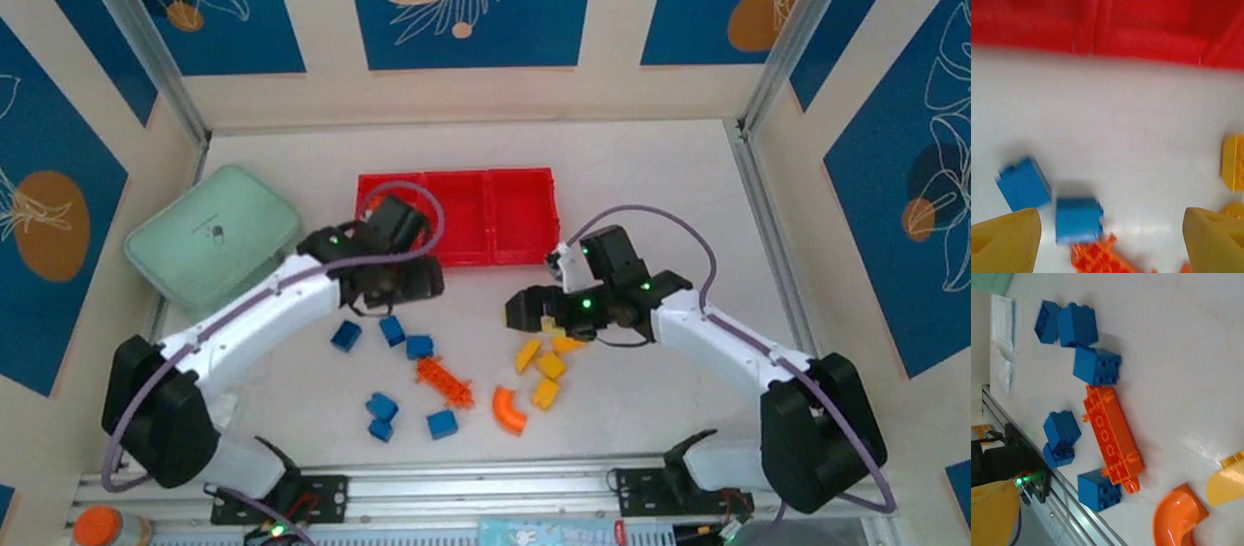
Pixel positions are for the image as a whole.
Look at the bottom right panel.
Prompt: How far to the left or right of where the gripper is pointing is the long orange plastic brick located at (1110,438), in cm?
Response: Left by 3.1 cm.

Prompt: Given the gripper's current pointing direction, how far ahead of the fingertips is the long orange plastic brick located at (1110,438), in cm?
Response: Approximately 14.0 cm.

